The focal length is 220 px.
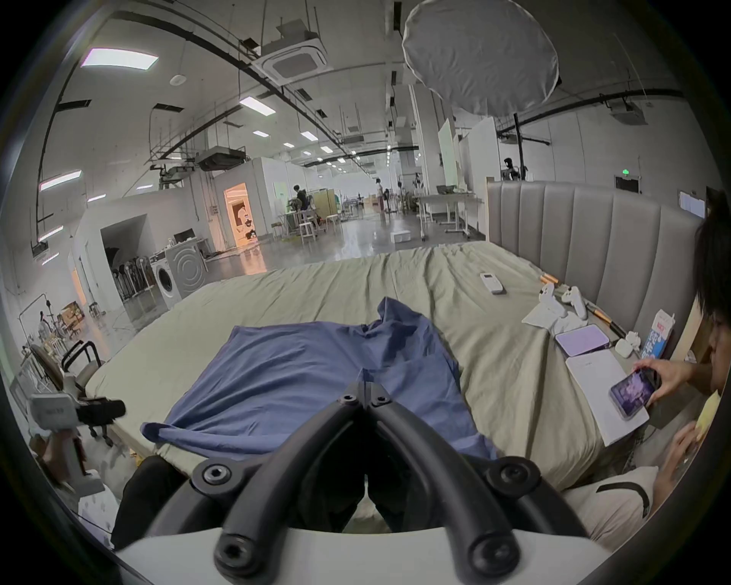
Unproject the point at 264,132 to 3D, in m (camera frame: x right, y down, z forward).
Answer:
(-3.668, -5.819, 5.871)

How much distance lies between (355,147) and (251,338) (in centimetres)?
857.3

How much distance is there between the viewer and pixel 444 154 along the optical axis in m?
3.65

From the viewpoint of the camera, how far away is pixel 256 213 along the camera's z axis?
6627 mm

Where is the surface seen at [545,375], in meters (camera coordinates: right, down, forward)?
(0.342, 0.159, 0.298)

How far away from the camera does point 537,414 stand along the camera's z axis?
0.24 metres

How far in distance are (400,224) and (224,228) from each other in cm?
637.6

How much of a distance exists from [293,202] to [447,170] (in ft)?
15.10

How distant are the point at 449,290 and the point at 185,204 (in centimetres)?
891.2

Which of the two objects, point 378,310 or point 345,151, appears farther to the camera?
point 345,151

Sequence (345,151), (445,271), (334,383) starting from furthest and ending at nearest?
1. (345,151)
2. (445,271)
3. (334,383)

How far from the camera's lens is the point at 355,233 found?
16.426ft

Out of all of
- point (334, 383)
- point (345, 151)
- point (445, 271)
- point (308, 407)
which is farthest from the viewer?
point (345, 151)

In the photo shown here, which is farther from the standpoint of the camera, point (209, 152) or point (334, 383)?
point (209, 152)

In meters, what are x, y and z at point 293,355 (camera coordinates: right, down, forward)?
(-0.174, 0.152, 0.486)

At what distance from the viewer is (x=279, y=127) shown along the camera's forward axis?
5835 millimetres

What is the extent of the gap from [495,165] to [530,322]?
264.5 centimetres

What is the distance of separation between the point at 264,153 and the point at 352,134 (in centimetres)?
339.9

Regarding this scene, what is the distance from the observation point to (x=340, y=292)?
2.582ft

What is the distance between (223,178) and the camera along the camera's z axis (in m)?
6.08

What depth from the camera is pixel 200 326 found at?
27.34 inches

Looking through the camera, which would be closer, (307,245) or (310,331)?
(310,331)

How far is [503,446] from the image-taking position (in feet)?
0.70
